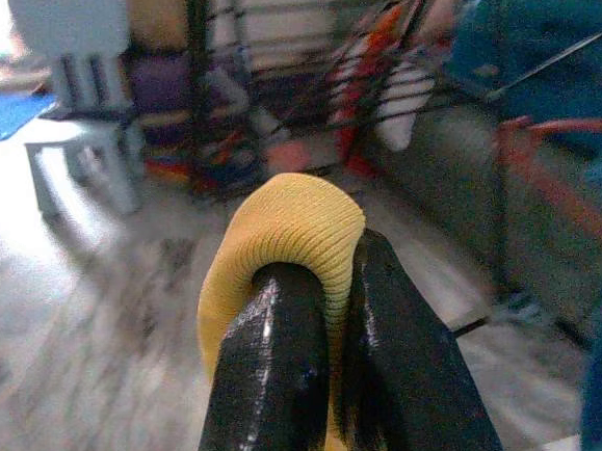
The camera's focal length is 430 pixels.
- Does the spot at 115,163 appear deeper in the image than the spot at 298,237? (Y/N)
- Y
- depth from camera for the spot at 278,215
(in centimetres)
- About 7.9 centimeters
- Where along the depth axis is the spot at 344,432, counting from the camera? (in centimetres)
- About 7.6 centimeters
